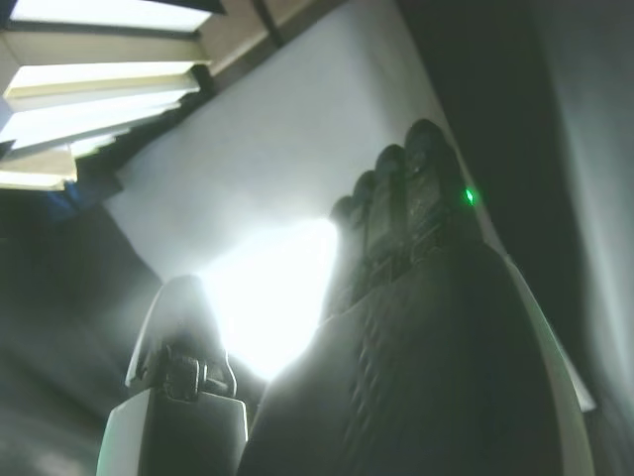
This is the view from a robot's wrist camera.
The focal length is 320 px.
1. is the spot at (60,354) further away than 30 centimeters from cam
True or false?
true
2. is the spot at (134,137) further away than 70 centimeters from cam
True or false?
false
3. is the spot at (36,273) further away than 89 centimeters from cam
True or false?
false
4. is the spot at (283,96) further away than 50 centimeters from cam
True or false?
false
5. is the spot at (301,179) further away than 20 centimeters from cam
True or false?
true
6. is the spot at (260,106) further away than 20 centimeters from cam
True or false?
true
